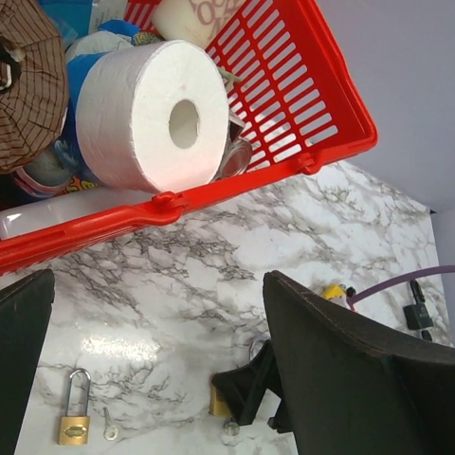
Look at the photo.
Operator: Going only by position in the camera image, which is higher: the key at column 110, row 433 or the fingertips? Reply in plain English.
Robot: In the camera image, the fingertips appear higher than the key at column 110, row 433.
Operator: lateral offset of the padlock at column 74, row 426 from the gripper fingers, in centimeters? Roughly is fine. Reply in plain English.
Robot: Best guess: 10 cm to the left.
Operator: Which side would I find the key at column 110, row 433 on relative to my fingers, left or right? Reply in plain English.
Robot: For the key at column 110, row 433, it's left.
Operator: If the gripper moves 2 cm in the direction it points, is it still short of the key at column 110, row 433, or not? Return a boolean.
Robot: False
